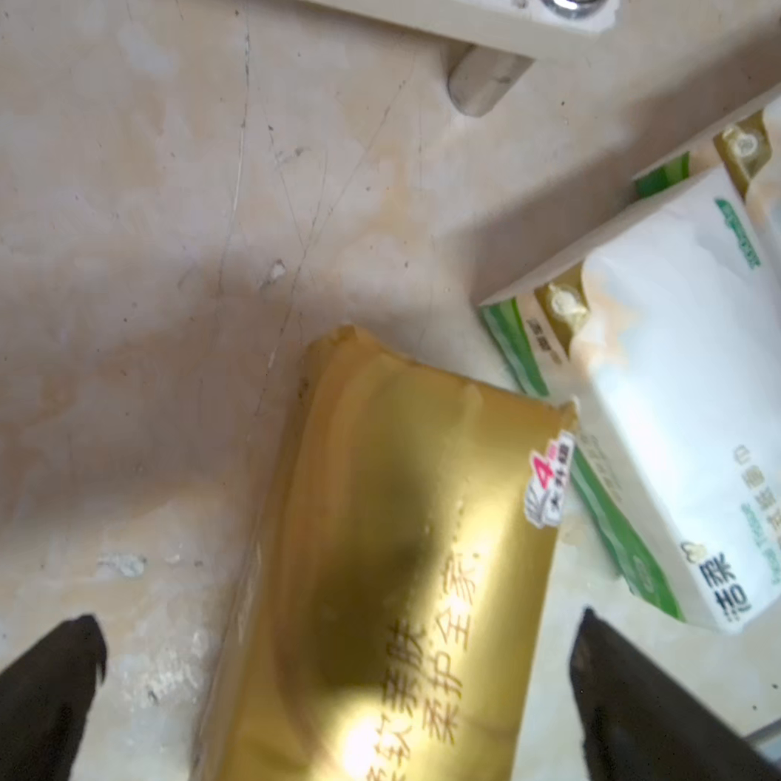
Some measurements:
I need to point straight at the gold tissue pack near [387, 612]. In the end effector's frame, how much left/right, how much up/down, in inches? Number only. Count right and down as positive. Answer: (0.6, 0.8)
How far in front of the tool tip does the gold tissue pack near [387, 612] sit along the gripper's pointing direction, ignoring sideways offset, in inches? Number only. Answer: 0.9
